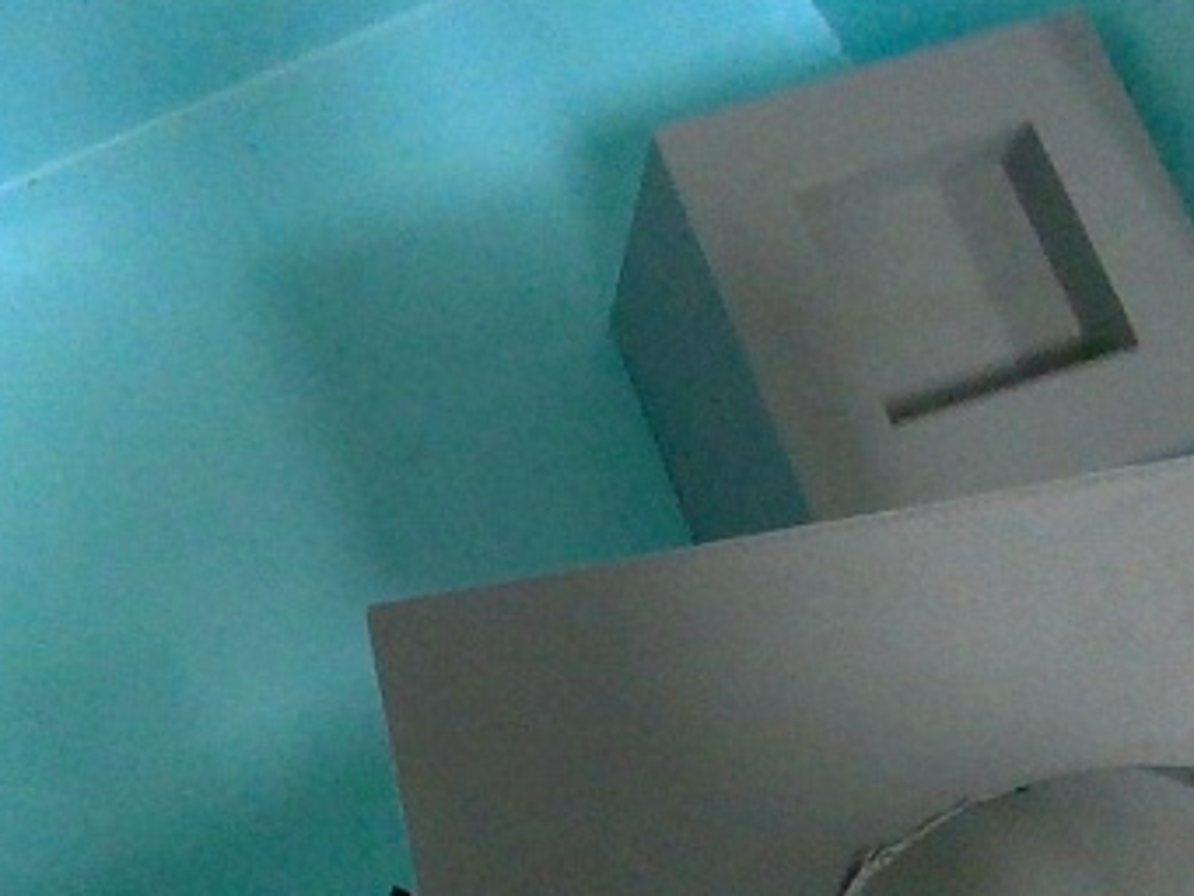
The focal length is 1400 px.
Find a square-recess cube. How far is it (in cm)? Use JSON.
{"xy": [922, 278], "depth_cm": 26.5}
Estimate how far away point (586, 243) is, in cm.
34.4
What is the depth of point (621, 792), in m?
0.093
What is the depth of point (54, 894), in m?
0.297
